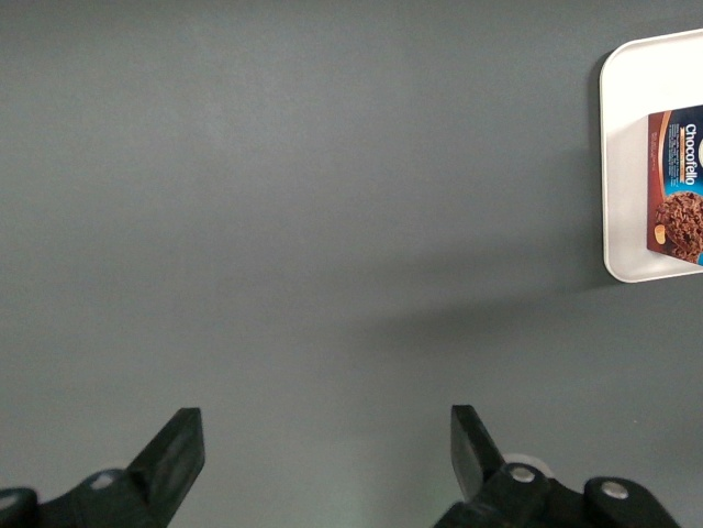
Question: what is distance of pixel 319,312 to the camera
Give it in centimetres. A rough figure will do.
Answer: 55cm.

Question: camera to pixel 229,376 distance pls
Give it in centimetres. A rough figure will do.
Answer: 57cm.

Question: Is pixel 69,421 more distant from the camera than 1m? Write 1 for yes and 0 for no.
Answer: 0

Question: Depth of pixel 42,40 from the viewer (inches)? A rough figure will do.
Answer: 18in.

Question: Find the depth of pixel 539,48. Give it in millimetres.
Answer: 456mm.

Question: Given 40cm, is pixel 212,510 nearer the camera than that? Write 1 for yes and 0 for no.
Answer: 0

